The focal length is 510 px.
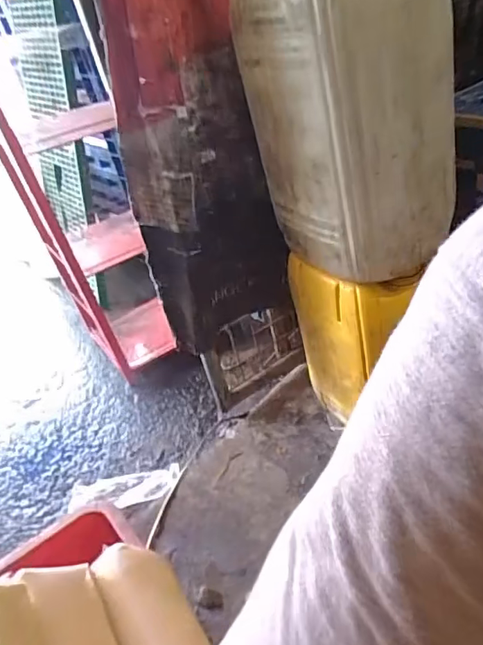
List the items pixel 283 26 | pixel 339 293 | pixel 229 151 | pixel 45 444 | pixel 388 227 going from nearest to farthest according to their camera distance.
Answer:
pixel 283 26 < pixel 388 227 < pixel 339 293 < pixel 229 151 < pixel 45 444

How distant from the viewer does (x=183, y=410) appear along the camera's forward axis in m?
1.377

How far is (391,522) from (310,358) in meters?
0.950

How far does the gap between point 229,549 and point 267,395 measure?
42.3 cm

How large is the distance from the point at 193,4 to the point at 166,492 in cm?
92.5

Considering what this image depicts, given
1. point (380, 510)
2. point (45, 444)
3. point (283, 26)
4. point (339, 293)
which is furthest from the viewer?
point (45, 444)

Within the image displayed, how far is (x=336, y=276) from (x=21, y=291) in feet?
5.445

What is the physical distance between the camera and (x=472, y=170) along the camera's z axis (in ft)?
2.695

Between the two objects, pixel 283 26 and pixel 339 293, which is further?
pixel 339 293

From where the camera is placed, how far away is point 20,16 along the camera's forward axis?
1.634 m

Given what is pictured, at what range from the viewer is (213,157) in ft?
3.102

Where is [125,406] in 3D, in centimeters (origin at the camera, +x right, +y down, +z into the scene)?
(-30.3, 23.4, 146.1)

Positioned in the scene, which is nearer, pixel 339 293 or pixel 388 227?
pixel 388 227

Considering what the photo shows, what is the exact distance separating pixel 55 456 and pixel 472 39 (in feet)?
4.779

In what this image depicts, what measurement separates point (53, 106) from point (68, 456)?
112.2cm

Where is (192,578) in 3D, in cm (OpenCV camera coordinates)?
(-8.0, 45.2, 91.1)

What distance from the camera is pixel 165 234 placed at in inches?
36.51

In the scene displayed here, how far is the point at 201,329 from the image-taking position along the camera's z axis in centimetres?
111.2

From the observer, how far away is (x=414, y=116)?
66.7 cm

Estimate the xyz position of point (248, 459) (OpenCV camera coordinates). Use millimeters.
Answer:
(23, 304, 1124)

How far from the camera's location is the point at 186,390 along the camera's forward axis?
1.445m

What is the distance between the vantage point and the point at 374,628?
0.416 feet
